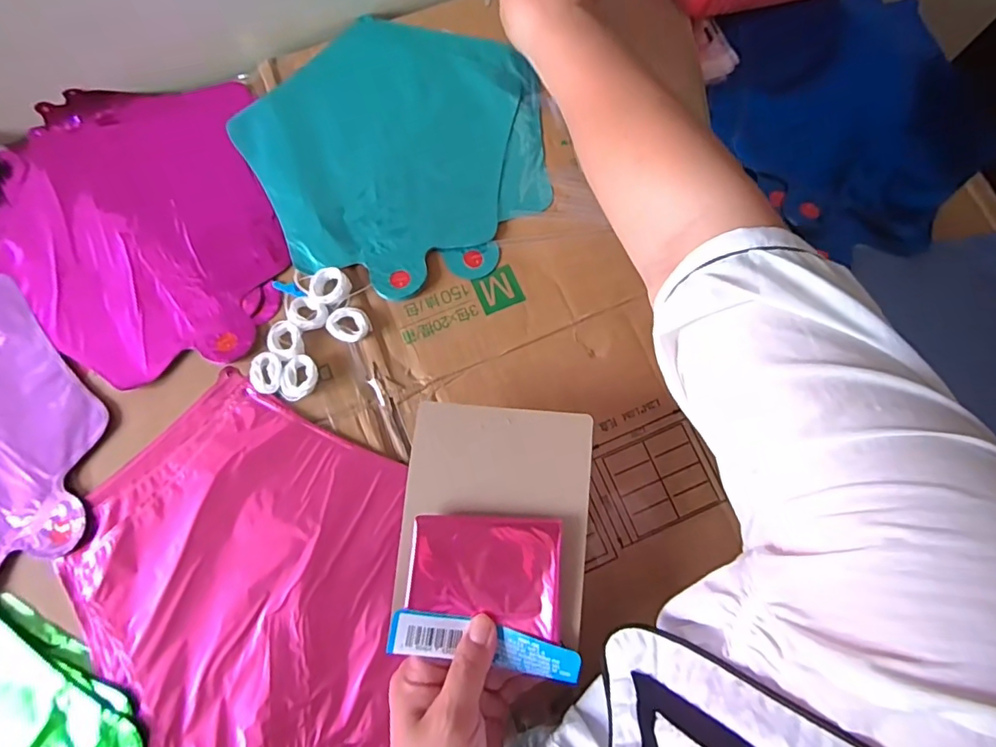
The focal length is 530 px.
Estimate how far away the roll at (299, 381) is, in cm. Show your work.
Edges: (297, 354), (297, 401)
Physical size ≈ 3.4 cm
Size in pixels = 401 − 354 = 47 px
Depth = focal length × physical size ÷ size in pixels = 530 × 3.4 ÷ 47 = 38.3 cm
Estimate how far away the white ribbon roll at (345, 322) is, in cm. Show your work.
Edges: (325, 326), (371, 326)
Physical size ≈ 3.5 cm
Size in pixels = 371 − 325 = 46 px
Depth = focal length × physical size ÷ size in pixels = 530 × 3.5 ÷ 46 = 40.3 cm
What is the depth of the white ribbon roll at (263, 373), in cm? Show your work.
Edges: (266, 351), (266, 394)
Physical size ≈ 3.1 cm
Size in pixels = 394 − 351 = 43 px
Depth = focal length × physical size ÷ size in pixels = 530 × 3.1 ÷ 43 = 38.2 cm
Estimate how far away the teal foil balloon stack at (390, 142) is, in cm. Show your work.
Edges: (229, 139), (543, 139)
Physical size ≈ 25.8 cm
Size in pixels = 543 − 229 = 314 px
Depth = focal length × physical size ÷ size in pixels = 530 × 25.8 ÷ 314 = 43.5 cm
